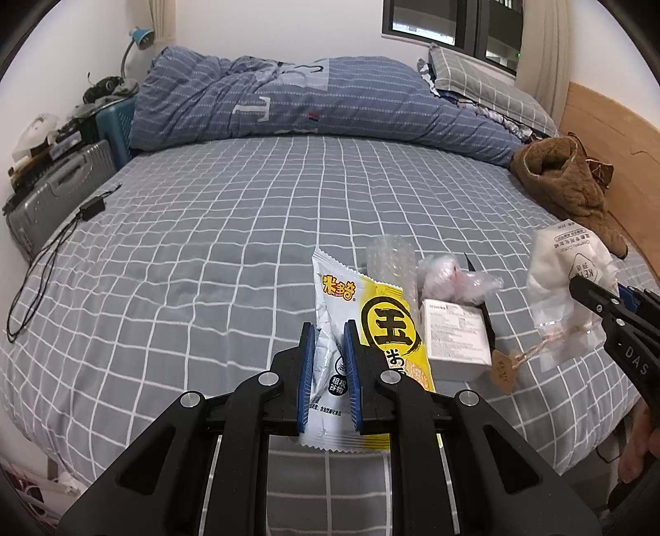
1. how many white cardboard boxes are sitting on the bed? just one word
one
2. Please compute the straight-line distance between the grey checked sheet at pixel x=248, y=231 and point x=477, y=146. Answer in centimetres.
83.3 centimeters
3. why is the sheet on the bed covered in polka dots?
it isn't, the sheet has a grid of white lines on grey.
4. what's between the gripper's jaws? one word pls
packet
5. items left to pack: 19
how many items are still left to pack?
19 items
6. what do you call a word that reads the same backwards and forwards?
a palindrome
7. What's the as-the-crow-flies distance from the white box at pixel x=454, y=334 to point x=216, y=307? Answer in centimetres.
24.3 centimeters
